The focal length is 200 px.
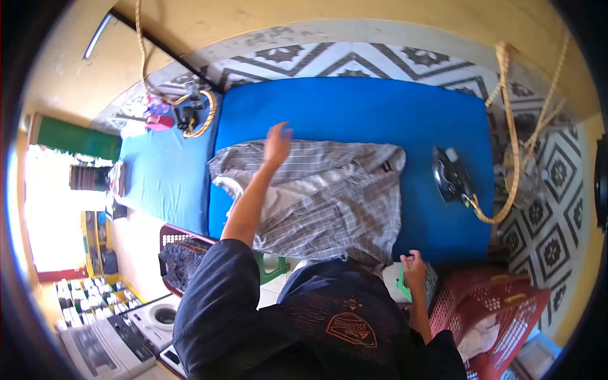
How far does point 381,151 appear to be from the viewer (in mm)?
613

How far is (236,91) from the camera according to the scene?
782 mm

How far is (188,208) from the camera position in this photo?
2.556 feet

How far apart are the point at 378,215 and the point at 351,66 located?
537 millimetres

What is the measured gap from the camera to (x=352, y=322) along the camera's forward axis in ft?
0.775

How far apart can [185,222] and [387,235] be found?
0.868 meters

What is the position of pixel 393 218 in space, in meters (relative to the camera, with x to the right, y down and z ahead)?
(0.264, 0.114, 0.596)

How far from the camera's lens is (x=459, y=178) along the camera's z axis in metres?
0.527

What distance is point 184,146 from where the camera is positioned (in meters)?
0.809

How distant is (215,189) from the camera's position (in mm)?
742

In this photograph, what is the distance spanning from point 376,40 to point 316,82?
0.350 m

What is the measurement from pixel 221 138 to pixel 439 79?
3.090ft

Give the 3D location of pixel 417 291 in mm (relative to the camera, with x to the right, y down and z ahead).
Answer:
(291, 299, 425)

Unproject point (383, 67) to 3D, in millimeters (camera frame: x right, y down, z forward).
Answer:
(253, -413, 573)

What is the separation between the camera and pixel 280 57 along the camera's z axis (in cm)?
57.7

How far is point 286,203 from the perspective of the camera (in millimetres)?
692
